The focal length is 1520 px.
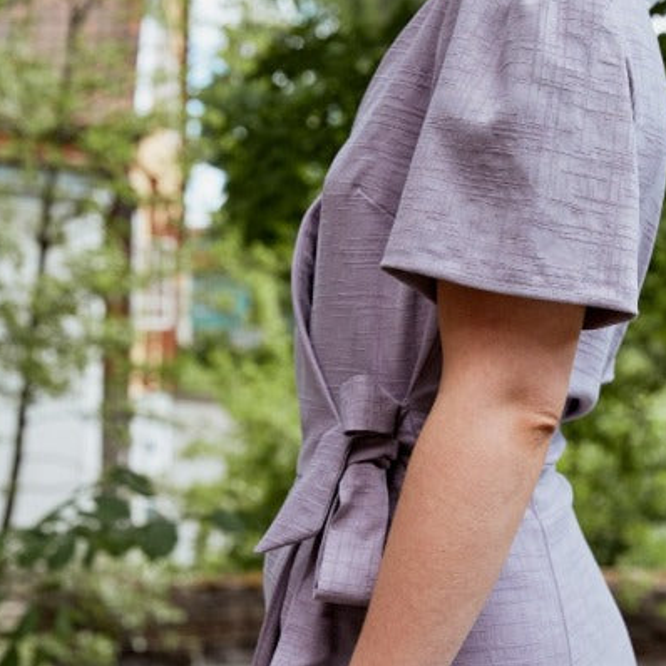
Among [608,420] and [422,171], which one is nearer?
[422,171]

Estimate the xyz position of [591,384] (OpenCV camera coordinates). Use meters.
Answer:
(0.18, 0.04, 1.08)

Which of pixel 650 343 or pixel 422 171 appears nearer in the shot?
pixel 422 171

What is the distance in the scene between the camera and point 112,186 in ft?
24.3

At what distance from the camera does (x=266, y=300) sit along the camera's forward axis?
10.2 meters

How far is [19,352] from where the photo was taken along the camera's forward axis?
6.98 metres

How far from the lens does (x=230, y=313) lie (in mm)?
9852

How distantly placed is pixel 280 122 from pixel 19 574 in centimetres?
327

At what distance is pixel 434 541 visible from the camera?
895 millimetres

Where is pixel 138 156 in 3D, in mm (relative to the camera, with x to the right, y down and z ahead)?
(-975, -885, 7700)

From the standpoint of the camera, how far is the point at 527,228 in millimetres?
912

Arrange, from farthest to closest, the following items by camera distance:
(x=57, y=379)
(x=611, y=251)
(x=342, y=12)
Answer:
1. (x=57, y=379)
2. (x=342, y=12)
3. (x=611, y=251)

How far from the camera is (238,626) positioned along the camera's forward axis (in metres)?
8.68

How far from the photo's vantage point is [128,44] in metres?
7.50

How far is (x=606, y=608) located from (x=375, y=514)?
221 mm

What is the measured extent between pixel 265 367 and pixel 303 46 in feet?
21.1

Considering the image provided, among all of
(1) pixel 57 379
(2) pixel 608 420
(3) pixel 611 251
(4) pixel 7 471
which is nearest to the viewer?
(3) pixel 611 251

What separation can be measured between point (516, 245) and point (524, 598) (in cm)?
25

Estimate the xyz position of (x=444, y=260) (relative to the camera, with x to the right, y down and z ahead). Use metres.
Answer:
(0.07, -0.04, 0.91)

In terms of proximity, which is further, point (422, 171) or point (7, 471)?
point (7, 471)

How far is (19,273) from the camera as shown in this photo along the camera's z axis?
7.01 meters

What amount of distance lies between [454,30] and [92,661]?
705 cm

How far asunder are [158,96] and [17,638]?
16.8ft
